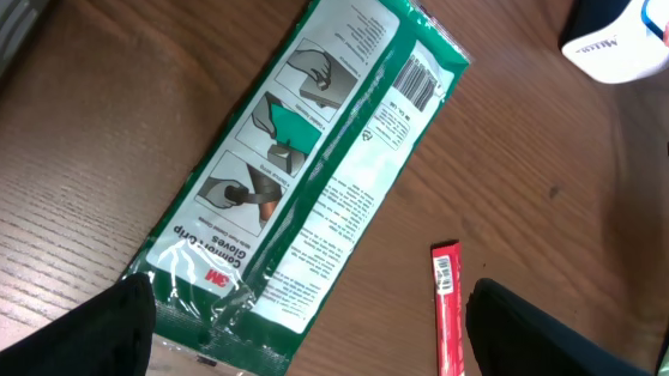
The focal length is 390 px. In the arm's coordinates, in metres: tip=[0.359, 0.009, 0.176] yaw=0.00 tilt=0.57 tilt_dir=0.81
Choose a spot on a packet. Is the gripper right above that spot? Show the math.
Packet: at (251, 243)
Spot straight below the gripper: (205, 198)
Gap right in the image ≈ 0.030 m
Gap up in the image ≈ -0.033 m
Image right, in the arm's axes = (cos(yaw), sin(yaw)) = (cos(0.00), sin(0.00)) = (1.000, 0.000)
Image up, in the arm's axes = (-sin(yaw), cos(yaw)) = (0.000, 1.000)
Move = gap right × image right + gap up × image up = 0.030 × (1.000, 0.000) + (-0.033) × (0.000, 1.000) = (0.030, -0.033) m
Target = tip + move = (0.359, 0.009) + (0.030, -0.033) = (0.389, -0.024) m
Distance to move = √(0.030² + (-0.033)²) = 0.045 m
Lined up (within 0.02 m)? 0.045 ≥ 0.02, so no
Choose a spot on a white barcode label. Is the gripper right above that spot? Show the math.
White barcode label: at (443, 264)
Spot straight below the gripper: (205, 198)
Gap right in the image ≈ 0.202 m
Gap up in the image ≈ -0.070 m
Image right, in the arm's axes = (cos(yaw), sin(yaw)) = (cos(0.00), sin(0.00)) = (1.000, 0.000)
Image up, in the arm's axes = (-sin(yaw), cos(yaw)) = (0.000, 1.000)
Move = gap right × image right + gap up × image up = 0.202 × (1.000, 0.000) + (-0.070) × (0.000, 1.000) = (0.202, -0.070) m
Target = tip + move = (0.359, 0.009) + (0.202, -0.070) = (0.561, -0.061) m
Distance to move = √(0.202² + (-0.070)²) = 0.214 m
Lined up (within 0.02 m)? 0.214 ≥ 0.02, so no
